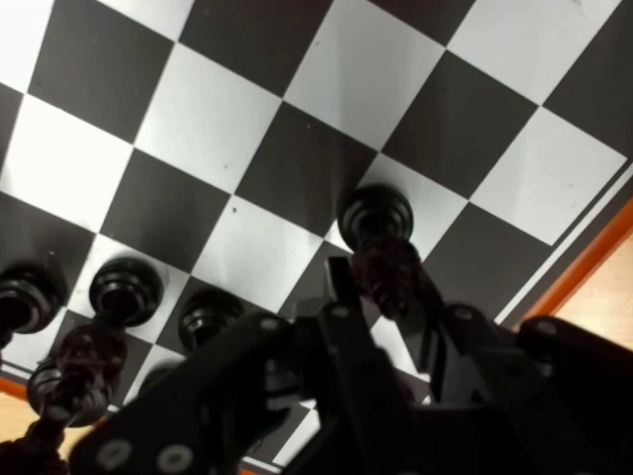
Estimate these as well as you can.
Input: Estimate the camera's range to point (616,328). Round it.
Output: It's 0.24 m away.
Input: Does point (493,346) appear closer to the camera than the others at (125,290) in this picture? Reply YES or NO.
Output: YES.
Input: How far is point (521,80) from where the picture was taken? Round it.
Output: Its depth is about 0.17 m.
Input: Find the real distance, not the image one, between point (2,177) and point (112,225). Round it.
Output: That's roughly 0.04 m.
